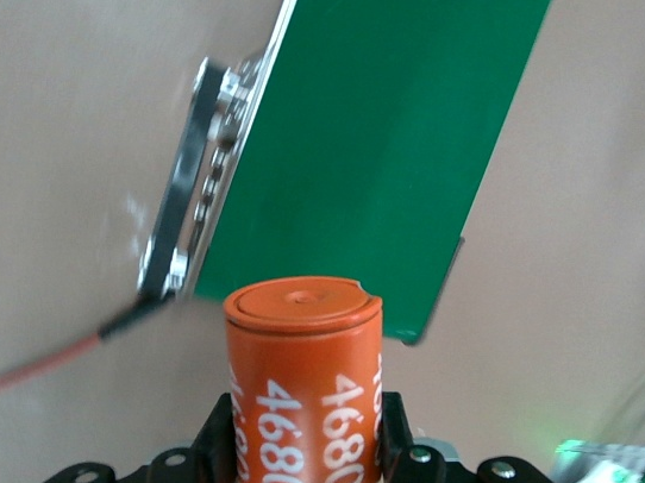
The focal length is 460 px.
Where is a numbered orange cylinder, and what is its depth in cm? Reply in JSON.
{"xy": [304, 336], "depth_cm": 11.2}
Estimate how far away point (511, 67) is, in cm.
27.9
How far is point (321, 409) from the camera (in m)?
0.116
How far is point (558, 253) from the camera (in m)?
0.443
